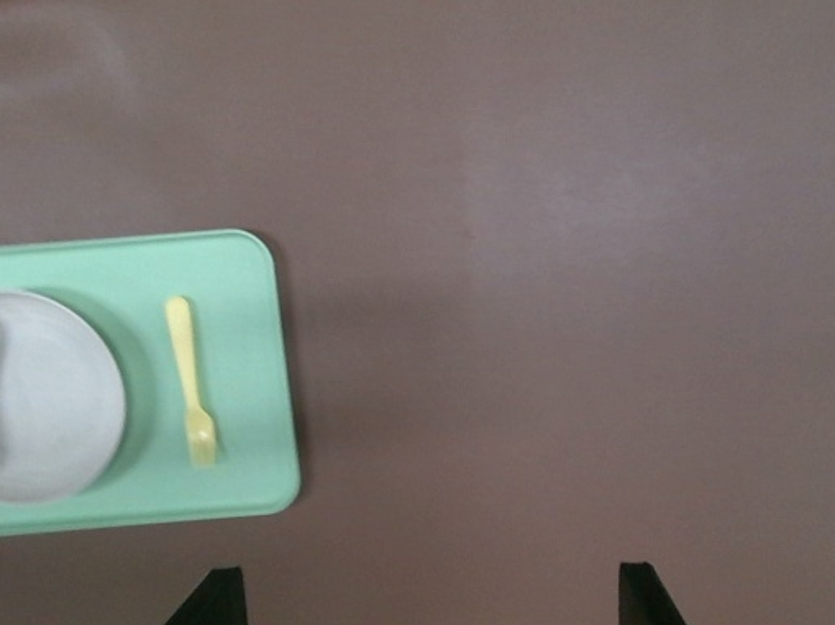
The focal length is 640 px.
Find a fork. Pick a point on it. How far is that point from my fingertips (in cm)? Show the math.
Where the fingertips would meet: pixel (433, 573), depth: about 16.4 cm
Fork: pixel (177, 307), depth: about 57.1 cm
Forward = object depth - fingertip depth = 57.1 - 16.4 = 40.7 cm
Right of the fingertips: about -25.7 cm
Down from the fingertips: about -9.1 cm
Straight-line distance = sqrt(forward^2 + right^2 + down^2) = sqrt(40.7^2 + (-25.7)^2 + (-9.1)^2) = 49.0 cm
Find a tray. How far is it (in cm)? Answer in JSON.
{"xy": [115, 281], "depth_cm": 56.9}
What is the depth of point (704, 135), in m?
0.562
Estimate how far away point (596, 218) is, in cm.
57.1
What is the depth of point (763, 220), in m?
0.574
